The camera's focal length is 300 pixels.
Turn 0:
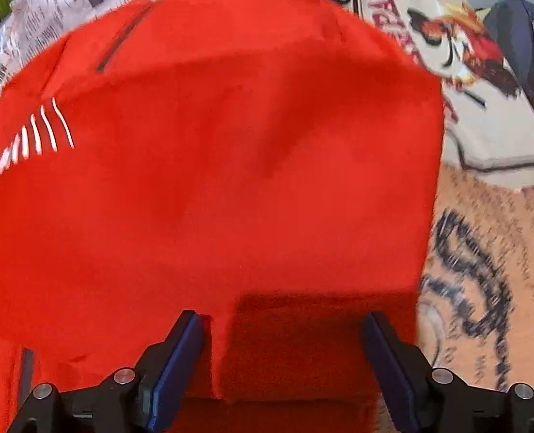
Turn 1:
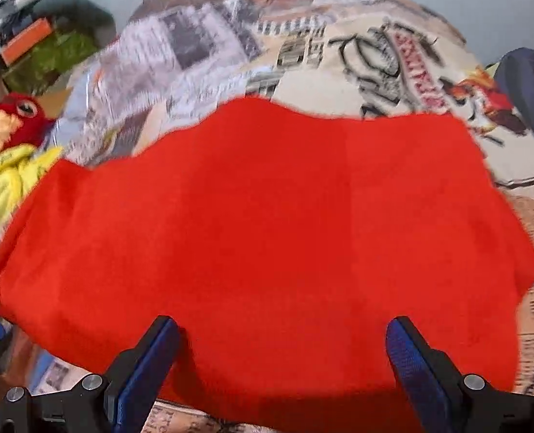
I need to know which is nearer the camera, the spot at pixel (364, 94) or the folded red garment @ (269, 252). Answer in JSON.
{"value": "folded red garment @ (269, 252)"}
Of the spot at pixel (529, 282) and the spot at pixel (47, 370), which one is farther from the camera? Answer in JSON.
{"value": "spot at pixel (47, 370)"}
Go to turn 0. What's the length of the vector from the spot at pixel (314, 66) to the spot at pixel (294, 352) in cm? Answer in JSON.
{"value_cm": 13.7}
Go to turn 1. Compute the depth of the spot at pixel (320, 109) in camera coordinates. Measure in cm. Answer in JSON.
{"value_cm": 25.5}
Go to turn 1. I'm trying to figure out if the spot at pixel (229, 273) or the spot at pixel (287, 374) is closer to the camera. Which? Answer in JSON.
{"value": "spot at pixel (287, 374)"}
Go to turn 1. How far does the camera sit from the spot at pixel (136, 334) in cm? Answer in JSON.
{"value_cm": 12.6}
